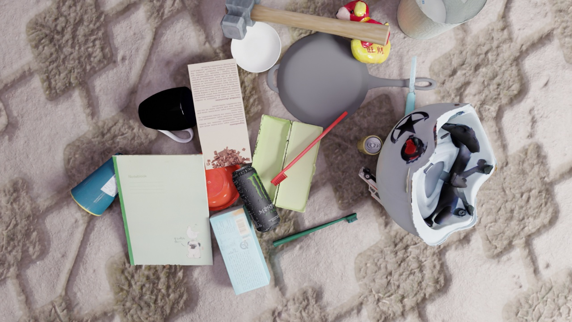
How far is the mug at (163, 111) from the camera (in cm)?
84.7
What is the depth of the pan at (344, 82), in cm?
85.8
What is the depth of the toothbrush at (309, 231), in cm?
87.6
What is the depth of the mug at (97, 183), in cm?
85.2
